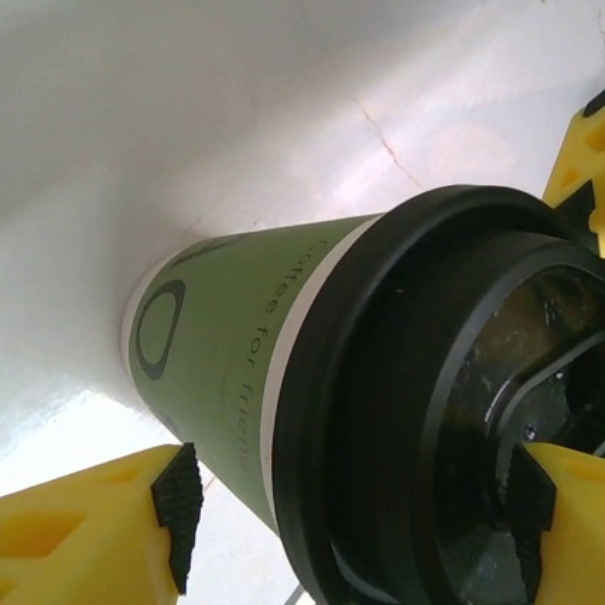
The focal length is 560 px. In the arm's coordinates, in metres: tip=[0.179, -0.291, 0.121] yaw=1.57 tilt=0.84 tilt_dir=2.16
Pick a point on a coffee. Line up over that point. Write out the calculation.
Coffee: pixel (243, 351)
Going straight down, the gripper lands at: (352, 471)
Offset right in the picture ≈ -0.008 m
Offset up in the picture ≈ 0.019 m
Picture right, in the arm's axes = (cos(yaw), sin(yaw)) = (cos(1.57), sin(1.57)) = (0.001, 1.000)
Picture up, in the arm's axes = (-sin(yaw), cos(yaw)) = (-1.000, 0.001)
Move = offset right * picture right + offset up * picture up = -0.008 * (0.001, 1.000) + 0.019 * (-1.000, 0.001) = (-0.019, -0.008) m
Target = tip + move = (0.179, -0.291) + (-0.019, -0.008) = (0.160, -0.299) m
Distance to move = sqrt((-0.019)^2 + (-0.008)^2) = 0.021 m
Lined up before moving (within 0.02 m)? 0.021 >= 0.02, so no
